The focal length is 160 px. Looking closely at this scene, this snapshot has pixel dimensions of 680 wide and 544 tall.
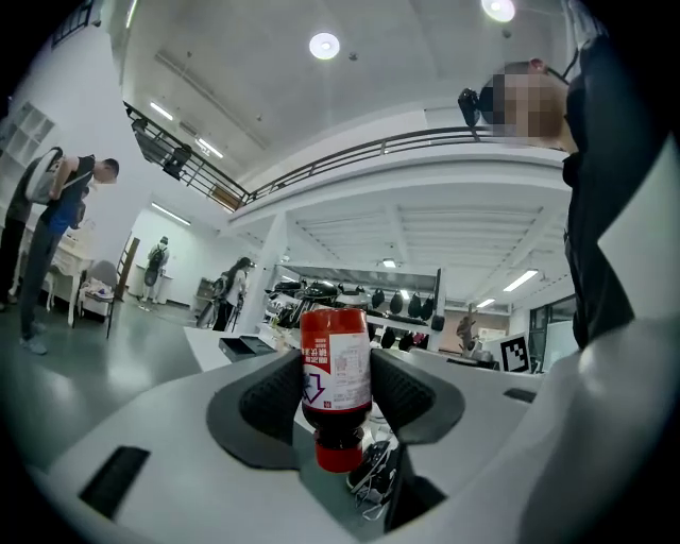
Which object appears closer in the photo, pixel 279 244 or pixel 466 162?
pixel 466 162

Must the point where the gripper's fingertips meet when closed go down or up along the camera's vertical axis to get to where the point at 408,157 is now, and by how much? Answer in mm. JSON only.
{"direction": "up", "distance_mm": 1177}

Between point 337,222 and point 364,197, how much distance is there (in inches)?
41.20

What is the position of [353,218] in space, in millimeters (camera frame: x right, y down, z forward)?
(238, -831, 2406)

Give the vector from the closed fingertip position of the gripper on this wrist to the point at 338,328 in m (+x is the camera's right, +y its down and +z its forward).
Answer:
(-0.008, -0.016, -0.008)

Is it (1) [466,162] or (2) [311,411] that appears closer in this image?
(2) [311,411]

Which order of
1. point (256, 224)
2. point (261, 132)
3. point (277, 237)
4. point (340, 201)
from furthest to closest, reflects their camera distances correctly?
point (261, 132)
point (256, 224)
point (277, 237)
point (340, 201)

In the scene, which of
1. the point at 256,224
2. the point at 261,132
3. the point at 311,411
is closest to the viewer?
the point at 311,411

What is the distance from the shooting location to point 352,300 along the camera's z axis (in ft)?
4.640

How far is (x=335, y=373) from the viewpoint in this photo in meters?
0.096

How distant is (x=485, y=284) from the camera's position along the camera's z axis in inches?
118.33

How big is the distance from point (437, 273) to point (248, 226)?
345.7 cm

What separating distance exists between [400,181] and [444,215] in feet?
2.797

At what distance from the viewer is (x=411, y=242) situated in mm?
2579

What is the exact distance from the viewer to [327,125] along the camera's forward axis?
303.3 cm

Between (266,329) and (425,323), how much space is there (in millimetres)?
1623

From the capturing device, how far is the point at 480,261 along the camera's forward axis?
2.360 m

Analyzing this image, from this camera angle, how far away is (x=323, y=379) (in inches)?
3.75

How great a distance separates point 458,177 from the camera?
1.108 metres

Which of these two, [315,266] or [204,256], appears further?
[204,256]

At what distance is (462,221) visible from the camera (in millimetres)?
1731

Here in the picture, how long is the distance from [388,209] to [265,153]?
4.916 meters

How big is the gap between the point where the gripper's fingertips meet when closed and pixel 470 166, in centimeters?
184.5

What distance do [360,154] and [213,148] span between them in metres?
5.554

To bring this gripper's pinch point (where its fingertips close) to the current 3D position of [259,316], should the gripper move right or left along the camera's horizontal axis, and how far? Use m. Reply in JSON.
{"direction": "left", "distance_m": 1.015}

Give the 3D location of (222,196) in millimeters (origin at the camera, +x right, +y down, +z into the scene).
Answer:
(-2898, -1915, 3315)

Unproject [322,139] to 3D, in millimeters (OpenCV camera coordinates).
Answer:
(-378, -3259, 3287)
